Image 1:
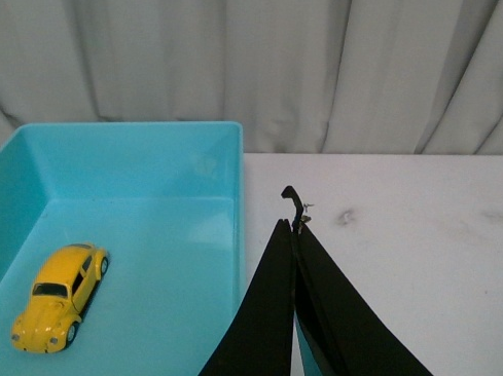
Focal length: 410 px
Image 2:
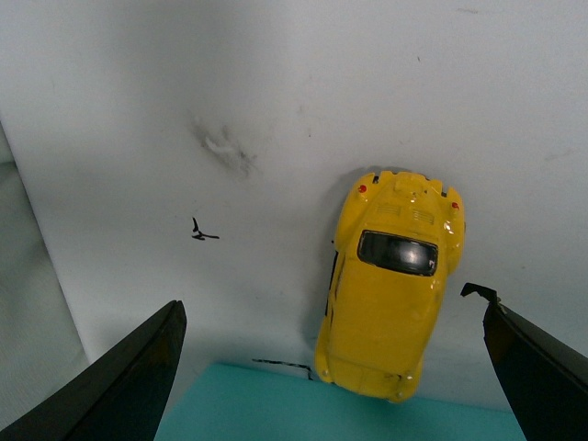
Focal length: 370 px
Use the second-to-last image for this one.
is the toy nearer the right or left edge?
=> Left
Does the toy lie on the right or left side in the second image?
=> Right
